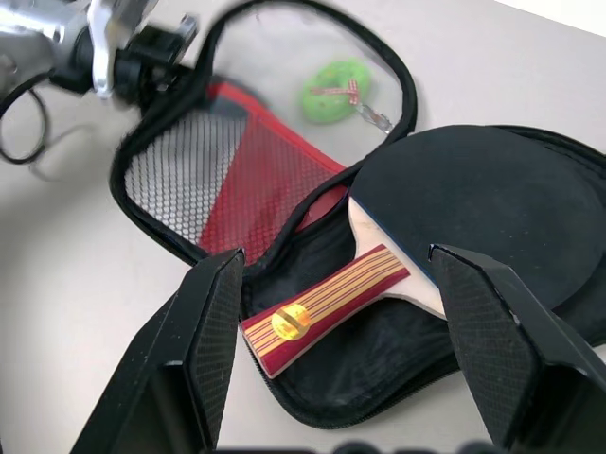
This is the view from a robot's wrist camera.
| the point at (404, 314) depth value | 8.7 inches |
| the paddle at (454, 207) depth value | 9.9 inches |
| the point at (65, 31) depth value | 10.3 inches |
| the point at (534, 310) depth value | 2.7 inches |
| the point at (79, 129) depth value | 13.5 inches |
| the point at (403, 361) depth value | 8.2 inches |
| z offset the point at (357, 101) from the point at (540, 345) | 10.9 inches |
